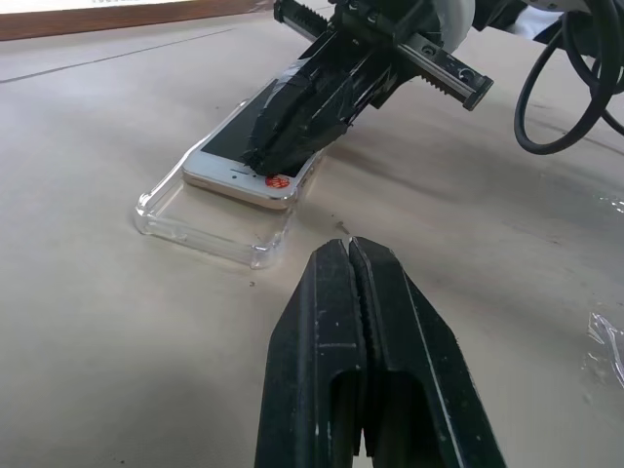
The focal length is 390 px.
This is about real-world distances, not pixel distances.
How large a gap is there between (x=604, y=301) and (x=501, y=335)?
6.1cm

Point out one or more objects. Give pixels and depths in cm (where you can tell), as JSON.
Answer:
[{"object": "smartphone", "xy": [226, 174], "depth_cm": 16.0}, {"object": "transparent phone-shaped plastic shell", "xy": [211, 227]}]

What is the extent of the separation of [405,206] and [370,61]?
6.8 cm

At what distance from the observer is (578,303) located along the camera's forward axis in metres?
0.155

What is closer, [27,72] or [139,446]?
[139,446]

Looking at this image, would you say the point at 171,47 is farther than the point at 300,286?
Yes

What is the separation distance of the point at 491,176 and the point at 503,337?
0.385 feet

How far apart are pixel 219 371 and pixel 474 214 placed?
145 millimetres

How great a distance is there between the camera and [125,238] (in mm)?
133

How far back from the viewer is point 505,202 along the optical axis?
0.204 m

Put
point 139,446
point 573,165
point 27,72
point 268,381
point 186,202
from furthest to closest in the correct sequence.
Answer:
point 573,165 → point 27,72 → point 186,202 → point 139,446 → point 268,381

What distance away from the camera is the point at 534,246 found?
179mm

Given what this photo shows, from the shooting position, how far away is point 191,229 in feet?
0.464

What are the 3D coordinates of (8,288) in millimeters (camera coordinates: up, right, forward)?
(-15, -88, 109)

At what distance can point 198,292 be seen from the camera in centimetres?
12.3

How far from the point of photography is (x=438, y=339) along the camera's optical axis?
0.206ft

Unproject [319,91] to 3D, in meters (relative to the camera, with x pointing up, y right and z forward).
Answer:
(0.061, 0.003, 0.163)

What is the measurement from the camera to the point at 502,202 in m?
0.204
